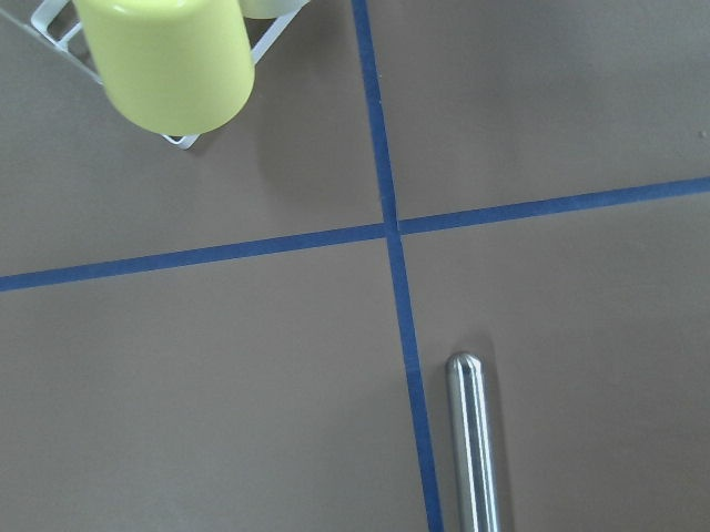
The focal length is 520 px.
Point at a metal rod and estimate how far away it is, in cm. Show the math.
Position in the image: (477, 501)
Edge pixels: (454, 444), (489, 441)
Size in pixels = √((489 − 454)² + (444 − 441)²) = 35 px
Real size ≈ 2.3 cm
Depth = focal length × real size / size in pixels = 520 × 2.3 / 35 = 34.2 cm
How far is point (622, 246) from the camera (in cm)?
34.3
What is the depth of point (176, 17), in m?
0.217
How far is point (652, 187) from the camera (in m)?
0.342
